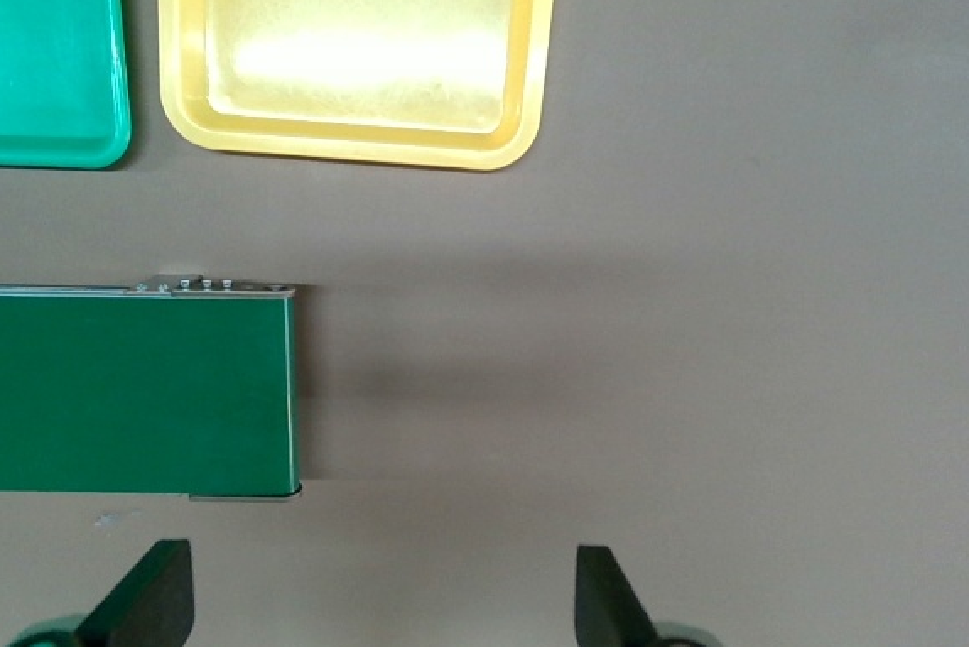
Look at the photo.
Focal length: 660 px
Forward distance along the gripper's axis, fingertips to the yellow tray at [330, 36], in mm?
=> 331
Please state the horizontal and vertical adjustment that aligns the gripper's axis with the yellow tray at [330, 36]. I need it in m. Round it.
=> left by 0.06, then up by 0.23
